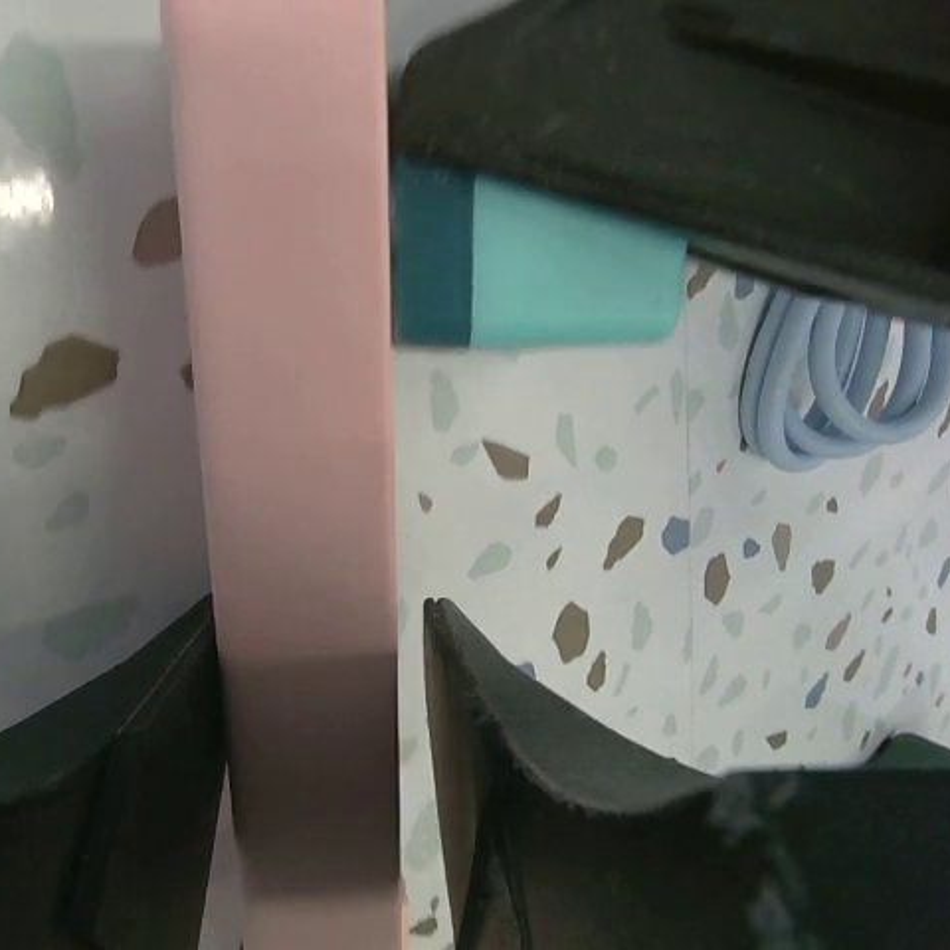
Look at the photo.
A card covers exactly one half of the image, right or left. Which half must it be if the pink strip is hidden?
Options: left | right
left
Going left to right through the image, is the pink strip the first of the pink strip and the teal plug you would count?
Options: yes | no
yes
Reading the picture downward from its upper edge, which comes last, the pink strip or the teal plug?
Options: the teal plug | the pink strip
the teal plug
